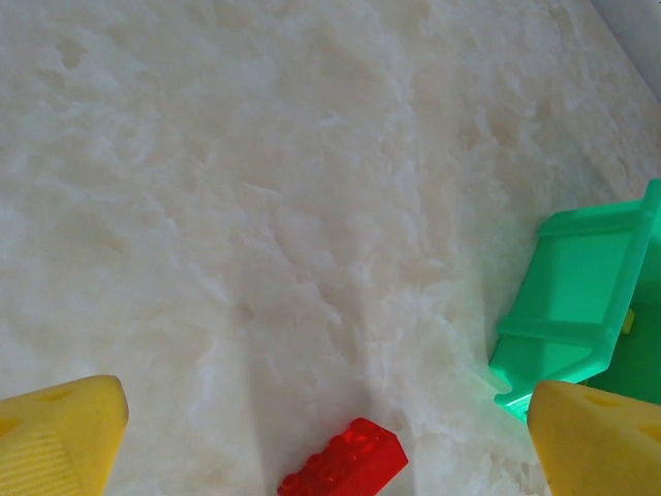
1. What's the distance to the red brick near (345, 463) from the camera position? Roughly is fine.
21 centimeters
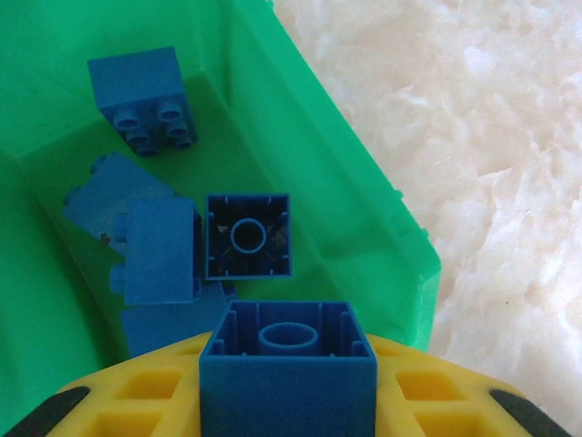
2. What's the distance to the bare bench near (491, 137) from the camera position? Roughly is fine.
20 centimeters
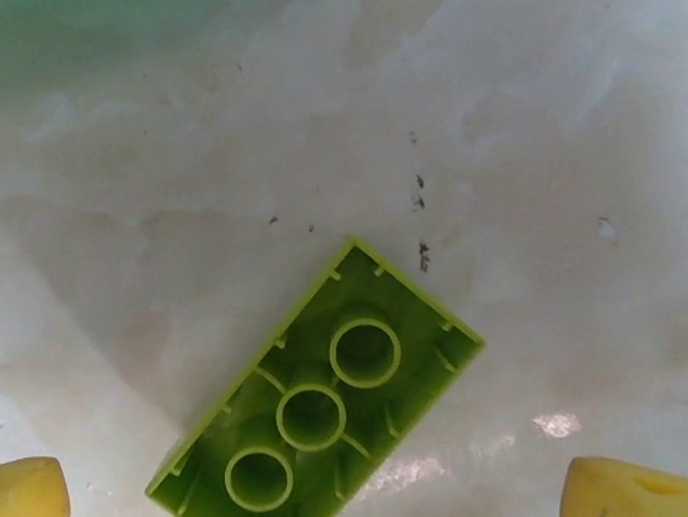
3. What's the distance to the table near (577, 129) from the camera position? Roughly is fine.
13 centimeters
